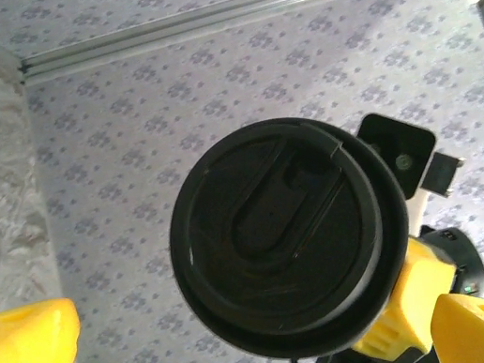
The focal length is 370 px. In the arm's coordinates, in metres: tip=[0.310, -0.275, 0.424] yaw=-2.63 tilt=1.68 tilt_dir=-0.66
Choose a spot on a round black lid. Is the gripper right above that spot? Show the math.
Round black lid: pixel (290, 234)
Spot straight below the gripper: left of the image
Gap right in the image ≈ -0.012 m, ignoring height (the point only appears right of the landing spot because of the viewpoint)
Gap up in the image ≈ 0.027 m
Image right, in the arm's axes = (cos(yaw), sin(yaw)) = (cos(-2.63), sin(-2.63)) = (-0.872, -0.490)
Image up, in the arm's axes = (-sin(yaw), cos(yaw)) = (0.490, -0.872)
Move = gap right * image right + gap up * image up = -0.012 * (-0.872, -0.490) + 0.027 * (0.490, -0.872) = (0.024, -0.018) m
Goal = tip + move = (0.310, -0.275) + (0.024, -0.018) = (0.334, -0.293) m
Length of the move = sqrt(0.024^2 + (-0.018)^2) = 0.030 m
Lined up (within 0.02 m)? 0.030 >= 0.02, so no
